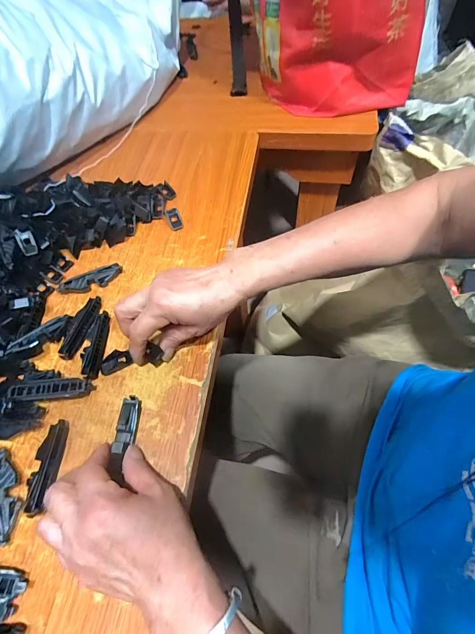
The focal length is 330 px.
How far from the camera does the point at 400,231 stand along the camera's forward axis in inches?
12.30

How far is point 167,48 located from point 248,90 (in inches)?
6.73

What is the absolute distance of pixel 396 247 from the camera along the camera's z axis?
1.044 feet

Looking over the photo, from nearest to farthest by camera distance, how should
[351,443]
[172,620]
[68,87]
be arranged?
[172,620] < [351,443] < [68,87]

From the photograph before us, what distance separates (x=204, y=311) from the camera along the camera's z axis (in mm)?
319

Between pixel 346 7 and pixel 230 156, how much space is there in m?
0.247

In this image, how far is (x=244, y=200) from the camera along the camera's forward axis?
1.596 feet

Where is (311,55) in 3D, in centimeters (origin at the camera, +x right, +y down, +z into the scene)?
(11.6, -41.2, 51.6)

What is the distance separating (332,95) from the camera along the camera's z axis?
1.824 ft

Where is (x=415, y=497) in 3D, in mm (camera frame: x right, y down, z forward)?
(155, 158, 287)

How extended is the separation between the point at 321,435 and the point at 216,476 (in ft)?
0.476

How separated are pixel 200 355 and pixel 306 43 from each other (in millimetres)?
498

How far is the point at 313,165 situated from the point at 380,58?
178mm

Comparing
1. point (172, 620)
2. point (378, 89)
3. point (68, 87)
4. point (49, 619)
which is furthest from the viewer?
point (378, 89)

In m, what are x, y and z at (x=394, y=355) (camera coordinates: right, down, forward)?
(0.273, 0.066, 0.570)

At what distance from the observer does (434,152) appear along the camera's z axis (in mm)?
574

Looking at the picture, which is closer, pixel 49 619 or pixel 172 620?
pixel 172 620

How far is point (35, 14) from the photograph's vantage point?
0.458 meters

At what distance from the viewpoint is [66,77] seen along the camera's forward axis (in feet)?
1.494

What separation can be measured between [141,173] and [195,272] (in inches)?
12.51

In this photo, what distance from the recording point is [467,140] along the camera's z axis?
84.4 centimetres

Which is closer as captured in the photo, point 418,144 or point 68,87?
point 68,87

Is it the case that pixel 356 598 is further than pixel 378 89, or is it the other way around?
pixel 378 89
